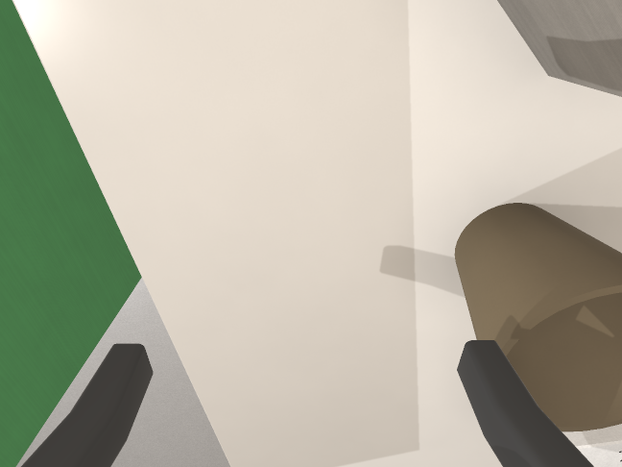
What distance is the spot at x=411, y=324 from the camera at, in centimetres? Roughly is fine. ~23 cm.
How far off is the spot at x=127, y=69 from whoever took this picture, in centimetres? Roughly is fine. ~16 cm.
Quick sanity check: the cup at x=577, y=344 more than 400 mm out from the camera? No.
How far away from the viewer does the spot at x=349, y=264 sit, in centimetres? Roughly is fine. ~21 cm.
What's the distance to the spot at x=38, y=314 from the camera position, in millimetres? ~519 mm.
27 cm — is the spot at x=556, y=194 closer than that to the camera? Yes.
